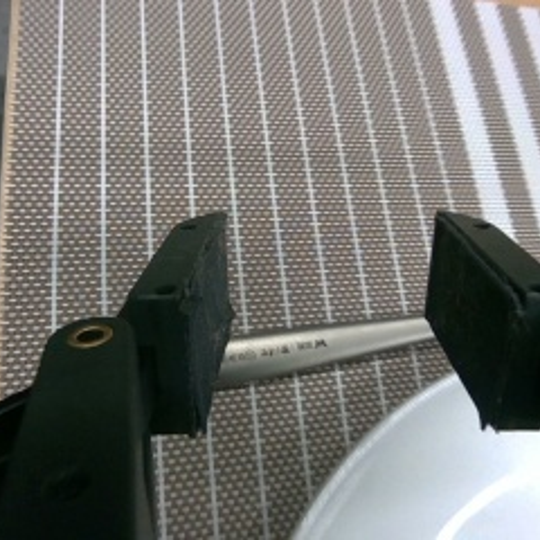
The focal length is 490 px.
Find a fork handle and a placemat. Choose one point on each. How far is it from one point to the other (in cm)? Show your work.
Fork handle: at (266, 354), depth ~ 14.1 cm
Placemat: at (322, 118), depth ~ 17.8 cm
Difference in the image plane ~ 8.2 cm
Depth difference = 17.8 - 14.1 = 3.7 cm
Straight-line distance = sqrt(difference in the image plane**2 + depth difference**2) = sqrt(8.2**2 + 3.7**2) = 9.0 cm
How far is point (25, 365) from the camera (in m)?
0.131
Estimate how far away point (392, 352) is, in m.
0.156
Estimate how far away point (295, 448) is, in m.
0.140
